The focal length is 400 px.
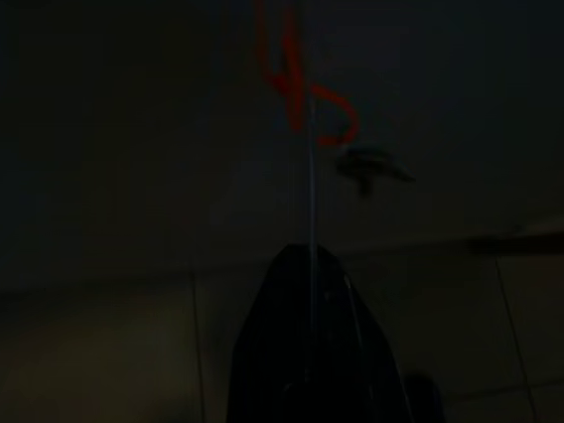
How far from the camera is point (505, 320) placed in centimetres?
74.7

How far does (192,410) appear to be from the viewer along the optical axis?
2.141 feet

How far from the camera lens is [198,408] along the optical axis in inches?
25.73

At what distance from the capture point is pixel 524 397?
28.81 inches

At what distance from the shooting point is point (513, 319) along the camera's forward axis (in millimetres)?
749

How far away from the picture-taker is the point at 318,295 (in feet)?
0.259

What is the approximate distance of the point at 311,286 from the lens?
0.081 metres

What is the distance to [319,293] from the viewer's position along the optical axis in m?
0.079

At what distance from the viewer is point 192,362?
0.665 m
